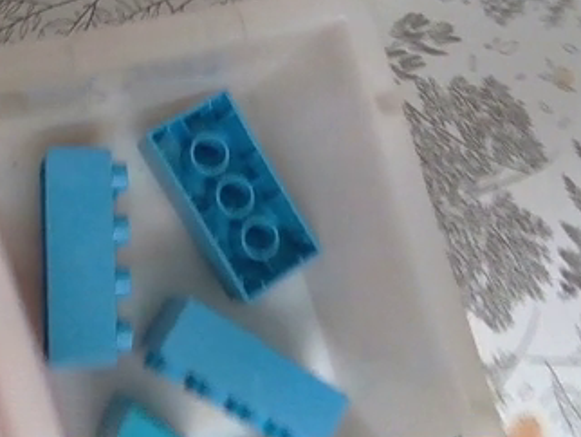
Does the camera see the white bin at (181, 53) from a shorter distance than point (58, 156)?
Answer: yes
